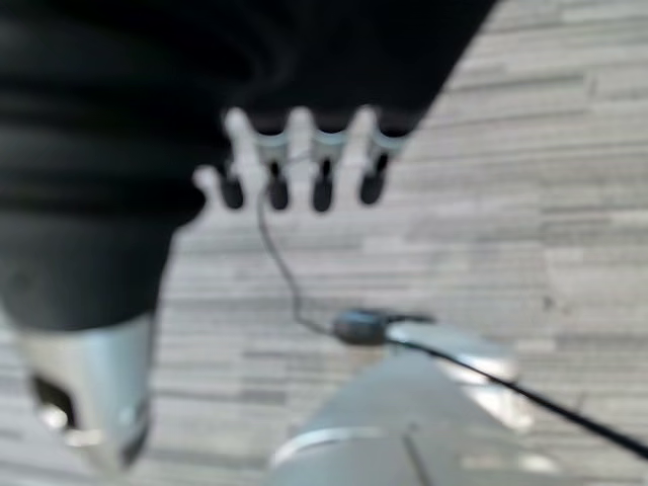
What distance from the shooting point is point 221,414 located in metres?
0.653

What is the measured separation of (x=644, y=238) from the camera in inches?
20.96

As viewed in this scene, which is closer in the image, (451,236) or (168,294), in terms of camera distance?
(451,236)

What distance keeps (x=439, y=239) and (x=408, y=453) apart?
58.8 centimetres

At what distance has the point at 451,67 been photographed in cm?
9.6

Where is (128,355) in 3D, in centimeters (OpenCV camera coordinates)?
(-4.8, 2.6, 8.5)

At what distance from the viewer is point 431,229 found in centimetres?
61.9

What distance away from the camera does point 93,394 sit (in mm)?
86

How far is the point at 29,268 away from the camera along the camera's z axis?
6.7 cm

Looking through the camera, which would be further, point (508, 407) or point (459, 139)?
point (459, 139)

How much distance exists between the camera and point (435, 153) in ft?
2.104

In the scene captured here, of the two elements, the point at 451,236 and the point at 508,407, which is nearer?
the point at 508,407

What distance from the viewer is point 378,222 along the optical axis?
0.647 meters

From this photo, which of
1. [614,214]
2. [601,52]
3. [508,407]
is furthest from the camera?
[601,52]

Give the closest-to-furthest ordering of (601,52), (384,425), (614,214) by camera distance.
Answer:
(384,425), (614,214), (601,52)

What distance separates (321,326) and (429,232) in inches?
11.05

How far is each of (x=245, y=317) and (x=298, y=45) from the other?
0.639 m

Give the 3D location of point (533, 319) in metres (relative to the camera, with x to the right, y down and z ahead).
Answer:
(0.385, 0.105, 0.550)

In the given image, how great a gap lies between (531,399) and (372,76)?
0.669ft

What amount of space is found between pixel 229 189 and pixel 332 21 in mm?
87

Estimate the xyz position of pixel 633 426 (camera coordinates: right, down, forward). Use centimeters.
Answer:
(50.2, 26.0, 48.3)

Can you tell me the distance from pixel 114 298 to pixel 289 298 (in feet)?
1.951

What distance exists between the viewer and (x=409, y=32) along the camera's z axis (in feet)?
0.261
